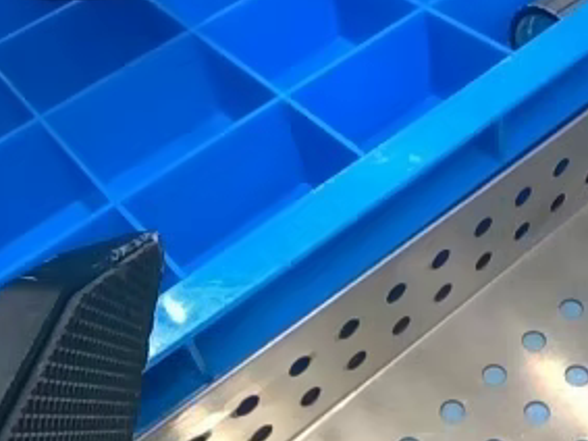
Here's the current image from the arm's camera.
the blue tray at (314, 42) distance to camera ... 31.7 centimetres
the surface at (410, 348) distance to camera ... 23.5 centimetres
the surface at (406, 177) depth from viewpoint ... 19.7 centimetres
